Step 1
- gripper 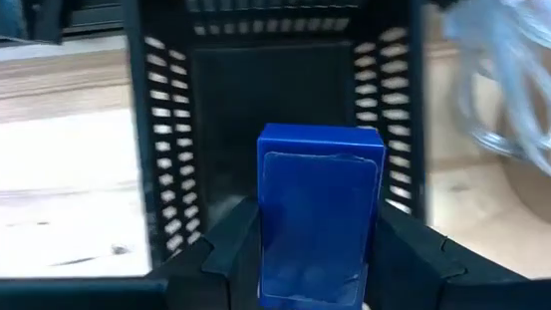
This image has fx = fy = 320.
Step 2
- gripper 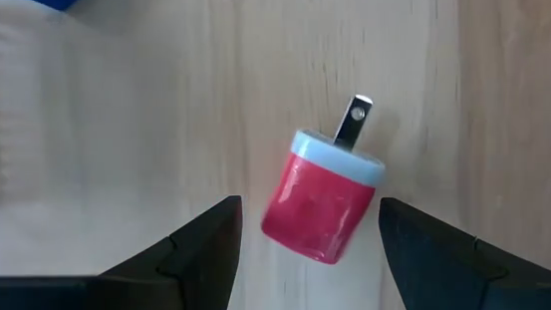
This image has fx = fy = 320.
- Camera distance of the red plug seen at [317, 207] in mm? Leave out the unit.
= 93
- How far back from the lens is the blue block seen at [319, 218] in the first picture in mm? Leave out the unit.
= 95
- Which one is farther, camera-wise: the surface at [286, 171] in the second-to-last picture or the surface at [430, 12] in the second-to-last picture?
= surface at [430, 12] in the second-to-last picture
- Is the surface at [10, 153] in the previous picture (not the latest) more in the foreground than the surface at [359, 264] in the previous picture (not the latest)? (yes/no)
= no
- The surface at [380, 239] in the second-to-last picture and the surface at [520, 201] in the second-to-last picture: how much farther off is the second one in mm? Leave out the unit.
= 101
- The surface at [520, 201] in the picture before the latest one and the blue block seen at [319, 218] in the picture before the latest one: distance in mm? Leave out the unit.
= 167
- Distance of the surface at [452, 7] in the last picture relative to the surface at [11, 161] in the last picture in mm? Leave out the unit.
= 175
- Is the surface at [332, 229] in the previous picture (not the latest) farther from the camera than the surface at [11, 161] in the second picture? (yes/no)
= no
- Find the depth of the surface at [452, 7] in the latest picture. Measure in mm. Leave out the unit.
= 108
